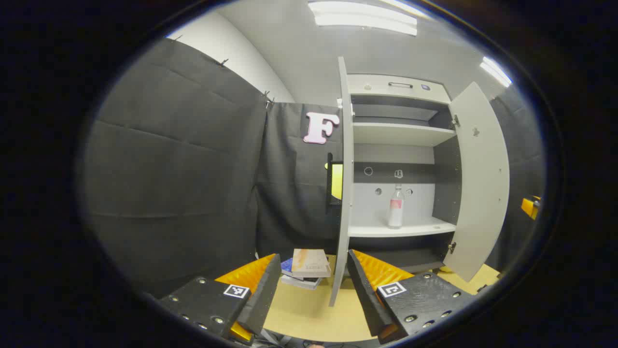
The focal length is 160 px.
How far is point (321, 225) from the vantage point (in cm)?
101.3

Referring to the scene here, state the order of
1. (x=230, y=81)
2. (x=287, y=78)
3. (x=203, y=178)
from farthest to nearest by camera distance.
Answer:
(x=287, y=78) > (x=230, y=81) > (x=203, y=178)

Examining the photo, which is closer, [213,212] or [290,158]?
[213,212]

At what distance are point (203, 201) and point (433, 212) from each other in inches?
48.20

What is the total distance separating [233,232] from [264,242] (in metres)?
0.283

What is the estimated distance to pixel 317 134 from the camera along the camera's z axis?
4.014ft

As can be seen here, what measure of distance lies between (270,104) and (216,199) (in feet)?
3.458

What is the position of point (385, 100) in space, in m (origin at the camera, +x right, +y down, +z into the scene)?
(0.332, -0.383, 0.549)

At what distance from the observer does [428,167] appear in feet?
2.186

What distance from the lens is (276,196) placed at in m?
1.063

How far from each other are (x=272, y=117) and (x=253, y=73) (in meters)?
0.927

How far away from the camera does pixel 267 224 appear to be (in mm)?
1034

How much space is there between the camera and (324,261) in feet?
2.126

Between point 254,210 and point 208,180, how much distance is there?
1.463ft

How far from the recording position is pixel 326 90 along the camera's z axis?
245.8cm

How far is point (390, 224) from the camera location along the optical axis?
0.508 meters

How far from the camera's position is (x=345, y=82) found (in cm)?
27.3

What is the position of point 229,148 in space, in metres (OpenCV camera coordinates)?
(-0.514, -0.201, 0.876)

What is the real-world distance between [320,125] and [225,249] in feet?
4.136

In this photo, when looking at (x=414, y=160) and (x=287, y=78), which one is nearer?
(x=414, y=160)

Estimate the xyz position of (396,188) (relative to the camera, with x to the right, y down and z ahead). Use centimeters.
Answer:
(33.0, 5.3, 52.6)

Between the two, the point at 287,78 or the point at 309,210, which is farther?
the point at 287,78

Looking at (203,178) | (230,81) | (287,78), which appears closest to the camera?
(203,178)
